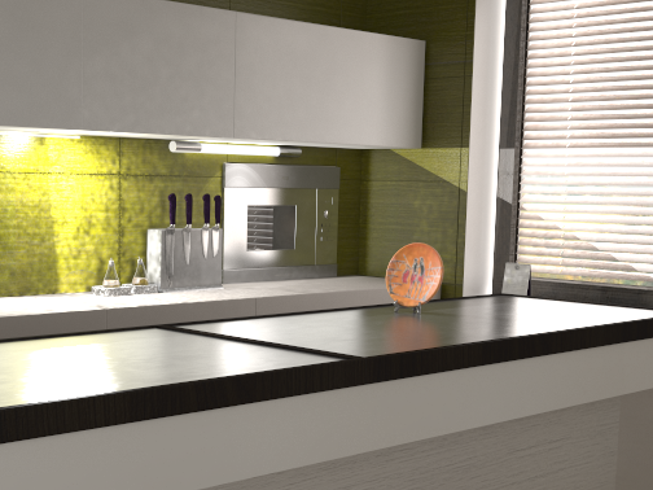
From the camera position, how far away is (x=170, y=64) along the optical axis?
3807 millimetres

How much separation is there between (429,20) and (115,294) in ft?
5.93

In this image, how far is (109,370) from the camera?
2097 mm

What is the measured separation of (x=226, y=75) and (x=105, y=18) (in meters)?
0.53

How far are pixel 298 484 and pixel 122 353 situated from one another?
1.65ft

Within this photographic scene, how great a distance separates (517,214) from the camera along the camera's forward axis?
188 inches

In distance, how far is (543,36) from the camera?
15.4 ft

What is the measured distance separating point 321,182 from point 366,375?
260 centimetres

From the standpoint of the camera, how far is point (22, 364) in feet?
6.97

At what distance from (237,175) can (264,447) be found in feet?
8.12

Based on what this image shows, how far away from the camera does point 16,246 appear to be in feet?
12.4

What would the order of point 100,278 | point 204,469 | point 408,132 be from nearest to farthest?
1. point 204,469
2. point 100,278
3. point 408,132

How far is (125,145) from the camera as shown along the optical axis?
4.10m

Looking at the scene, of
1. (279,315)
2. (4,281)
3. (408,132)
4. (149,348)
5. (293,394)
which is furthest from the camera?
(408,132)

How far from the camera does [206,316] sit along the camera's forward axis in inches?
150

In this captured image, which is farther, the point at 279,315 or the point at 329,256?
the point at 329,256

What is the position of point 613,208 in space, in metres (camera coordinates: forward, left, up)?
(4.49, -1.08, 0.13)

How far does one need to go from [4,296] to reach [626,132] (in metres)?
2.37

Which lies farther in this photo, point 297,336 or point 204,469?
point 297,336

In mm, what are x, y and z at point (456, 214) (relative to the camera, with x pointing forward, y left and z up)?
(4724, -522, 119)

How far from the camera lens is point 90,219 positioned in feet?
13.1

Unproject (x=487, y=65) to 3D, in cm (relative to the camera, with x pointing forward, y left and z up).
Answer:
(474, -64, 71)

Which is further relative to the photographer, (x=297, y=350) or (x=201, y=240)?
(x=201, y=240)
